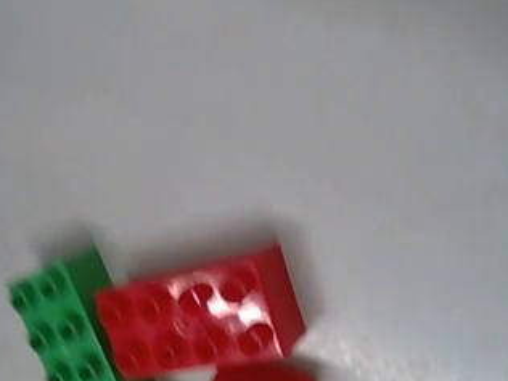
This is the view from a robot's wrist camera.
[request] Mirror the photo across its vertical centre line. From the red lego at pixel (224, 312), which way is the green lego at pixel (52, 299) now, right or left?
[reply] right
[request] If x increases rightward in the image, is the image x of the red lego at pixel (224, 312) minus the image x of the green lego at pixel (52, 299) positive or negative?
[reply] positive
